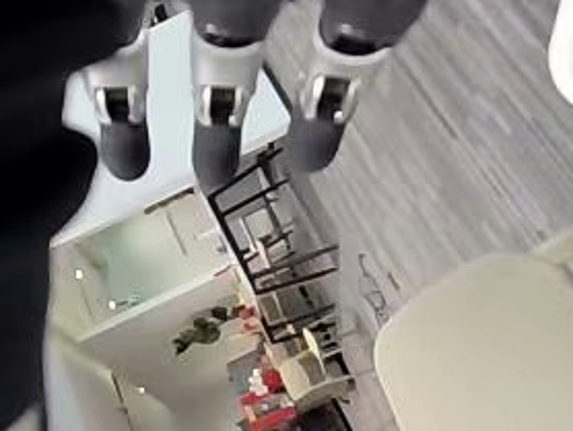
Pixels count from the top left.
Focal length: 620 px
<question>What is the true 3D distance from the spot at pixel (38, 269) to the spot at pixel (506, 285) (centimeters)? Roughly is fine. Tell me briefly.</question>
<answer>Best guess: 56 centimeters.</answer>
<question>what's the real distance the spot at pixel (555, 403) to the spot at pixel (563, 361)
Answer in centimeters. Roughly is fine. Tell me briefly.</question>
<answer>About 3 centimeters, straight-line.</answer>
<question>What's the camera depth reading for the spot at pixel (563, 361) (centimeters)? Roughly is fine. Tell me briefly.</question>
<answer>The depth is 54 centimeters.</answer>
